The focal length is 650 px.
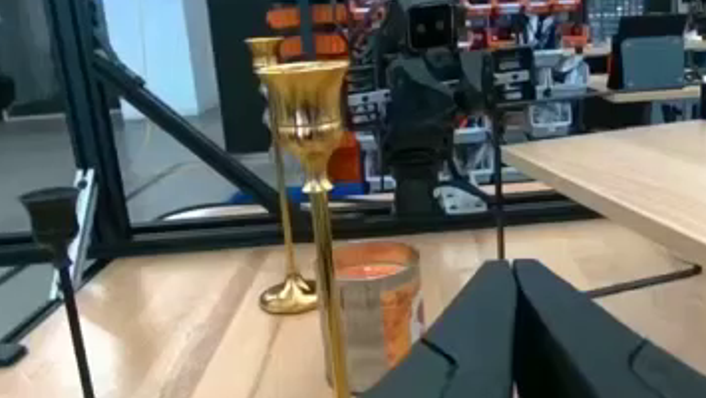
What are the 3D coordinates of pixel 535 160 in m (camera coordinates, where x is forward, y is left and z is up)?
(0.455, -0.133, 0.028)

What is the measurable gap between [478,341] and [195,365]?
488 mm

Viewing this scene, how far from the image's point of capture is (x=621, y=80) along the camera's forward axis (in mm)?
2165

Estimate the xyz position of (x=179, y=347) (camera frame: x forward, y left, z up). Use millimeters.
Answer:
(562, 140, -122)

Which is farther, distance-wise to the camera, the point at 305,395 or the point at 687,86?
the point at 687,86

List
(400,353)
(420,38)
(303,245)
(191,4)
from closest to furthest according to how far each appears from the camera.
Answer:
(400,353) < (420,38) < (303,245) < (191,4)

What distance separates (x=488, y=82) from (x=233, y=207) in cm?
44.6

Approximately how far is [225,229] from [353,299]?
1.307 feet

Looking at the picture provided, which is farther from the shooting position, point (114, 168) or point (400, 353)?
point (114, 168)

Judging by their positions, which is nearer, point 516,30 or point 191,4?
point 516,30

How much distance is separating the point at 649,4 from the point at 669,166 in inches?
192.59

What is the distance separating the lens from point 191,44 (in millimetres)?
4869

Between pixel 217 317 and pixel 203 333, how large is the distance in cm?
2.9

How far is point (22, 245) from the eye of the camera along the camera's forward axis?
828 mm

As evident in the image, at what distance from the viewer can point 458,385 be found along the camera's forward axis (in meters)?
0.064

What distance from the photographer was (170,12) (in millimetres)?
4818

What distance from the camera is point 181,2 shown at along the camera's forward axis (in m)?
4.803

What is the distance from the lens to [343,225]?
772mm

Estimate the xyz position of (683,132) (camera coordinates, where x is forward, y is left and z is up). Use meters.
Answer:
(0.491, -0.269, 0.054)

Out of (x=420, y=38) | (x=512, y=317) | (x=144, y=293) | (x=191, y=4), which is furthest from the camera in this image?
(x=191, y=4)

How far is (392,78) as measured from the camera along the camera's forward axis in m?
0.574

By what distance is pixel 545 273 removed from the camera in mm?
97
